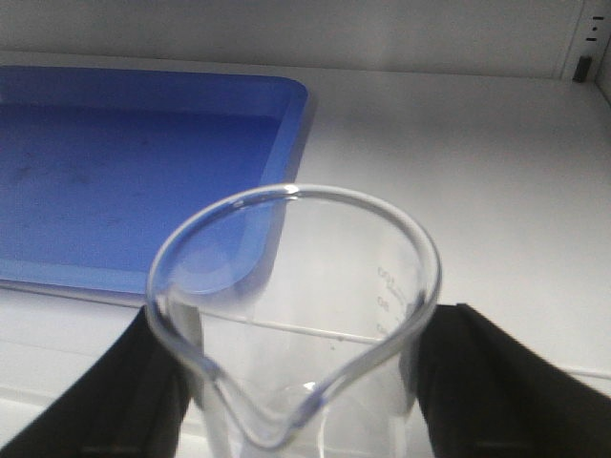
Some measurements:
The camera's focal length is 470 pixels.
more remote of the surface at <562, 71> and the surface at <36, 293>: surface at <562, 71>
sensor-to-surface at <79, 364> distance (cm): 24.2
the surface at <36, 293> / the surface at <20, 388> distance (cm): 6.4
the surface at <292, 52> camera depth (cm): 53.2
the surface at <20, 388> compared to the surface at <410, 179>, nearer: surface at <20, 388>
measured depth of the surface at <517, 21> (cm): 47.2
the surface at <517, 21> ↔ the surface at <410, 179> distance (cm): 23.9
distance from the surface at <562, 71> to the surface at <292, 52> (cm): 28.4
